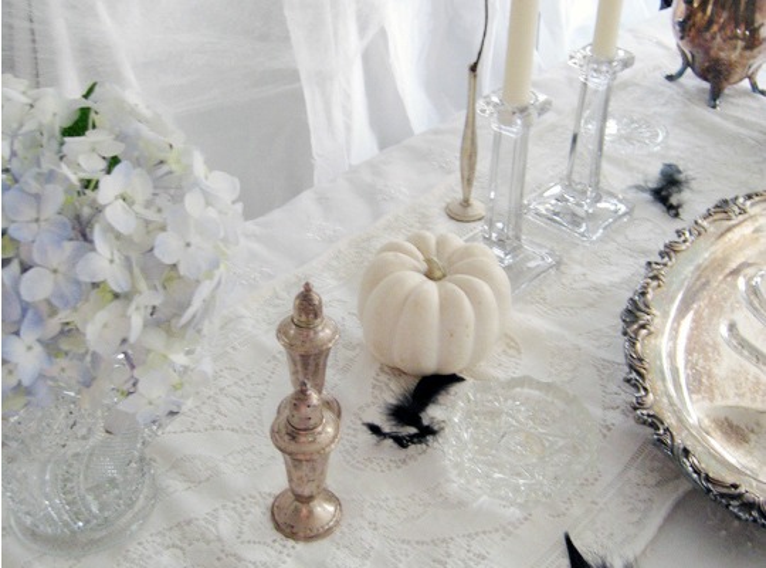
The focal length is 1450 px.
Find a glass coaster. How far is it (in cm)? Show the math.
Location: (518, 440)
Edges: (441, 438), (596, 443)
Size in pixels = sqrt((596 - 441)^2 + (443 - 438)^2) = 155 px
Physical size ≈ 10.4 cm
Distance = focal length * physical size / size in pixels = 1450 * 10.4 / 155 = 97.3 cm
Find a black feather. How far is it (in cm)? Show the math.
Location: (414, 411)
Edges: (387, 439), (448, 375)
Size in pixels = sqrt((448 - 387)^2 + (439 - 375)^2) = 88 px
Physical size ≈ 6.2 cm
Distance = focal length * physical size / size in pixels = 1450 * 6.2 / 88 = 102.2 cm
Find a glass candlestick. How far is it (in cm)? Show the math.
Location: (512, 189)
Edges: (497, 94), (517, 290)
Size in pixels = sqrt((517 - 497)^2 + (290 - 94)^2) = 197 px
Physical size ≈ 15.4 cm
Distance = focal length * physical size / size in pixels = 1450 * 15.4 / 197 = 113.4 cm
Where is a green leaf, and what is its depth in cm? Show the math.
Location: (80, 118)
Edges: (71, 137), (95, 83)
Size in pixels = sqrt((95 - 71)^2 + (137 - 83)^2) = 59 px
Physical size ≈ 3.3 cm
Distance = focal length * physical size / size in pixels = 1450 * 3.3 / 59 = 81.1 cm
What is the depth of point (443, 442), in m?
0.986
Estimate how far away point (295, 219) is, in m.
1.199
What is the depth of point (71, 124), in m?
0.808
